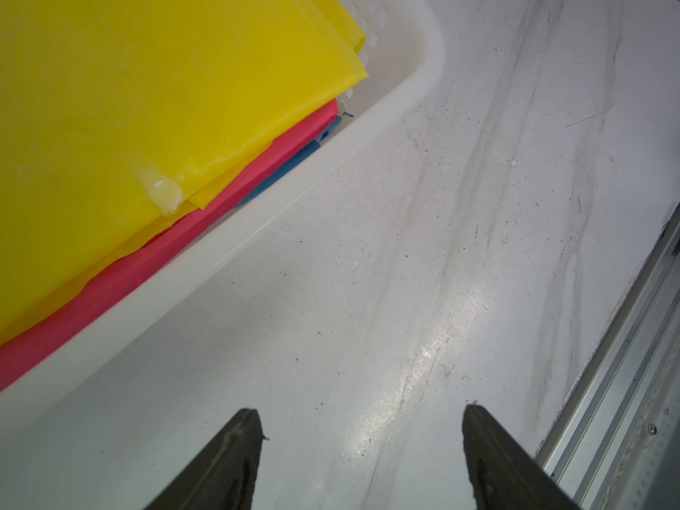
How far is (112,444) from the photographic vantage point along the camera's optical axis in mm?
182

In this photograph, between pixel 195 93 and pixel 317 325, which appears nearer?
pixel 195 93

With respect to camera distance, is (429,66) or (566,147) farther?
(566,147)

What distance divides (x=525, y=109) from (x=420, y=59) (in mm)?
227

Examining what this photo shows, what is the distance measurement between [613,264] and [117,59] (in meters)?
0.448

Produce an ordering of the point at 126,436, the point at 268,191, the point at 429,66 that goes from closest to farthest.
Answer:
1. the point at 268,191
2. the point at 429,66
3. the point at 126,436

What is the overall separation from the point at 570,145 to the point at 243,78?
1.177 ft

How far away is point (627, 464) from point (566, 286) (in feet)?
0.560

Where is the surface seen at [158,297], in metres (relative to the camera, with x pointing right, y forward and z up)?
(-0.069, 0.111, -0.015)

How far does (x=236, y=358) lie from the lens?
206 millimetres

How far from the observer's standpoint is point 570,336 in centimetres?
27.8

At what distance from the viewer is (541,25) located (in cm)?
33.8

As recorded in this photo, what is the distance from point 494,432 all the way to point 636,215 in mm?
409

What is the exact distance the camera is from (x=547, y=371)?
26.6 centimetres

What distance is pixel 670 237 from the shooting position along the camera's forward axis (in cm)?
33.4

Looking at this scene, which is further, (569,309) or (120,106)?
(569,309)

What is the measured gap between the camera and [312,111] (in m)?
0.154

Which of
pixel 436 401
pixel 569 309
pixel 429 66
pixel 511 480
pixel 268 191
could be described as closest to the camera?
pixel 511 480

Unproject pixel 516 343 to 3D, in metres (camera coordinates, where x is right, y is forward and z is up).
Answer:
(0.165, 0.262, -0.078)

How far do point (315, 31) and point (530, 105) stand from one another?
0.911ft

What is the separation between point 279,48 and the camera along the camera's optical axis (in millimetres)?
151

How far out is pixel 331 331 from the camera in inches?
8.81

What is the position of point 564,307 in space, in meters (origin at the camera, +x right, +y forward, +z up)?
(0.227, 0.281, -0.050)
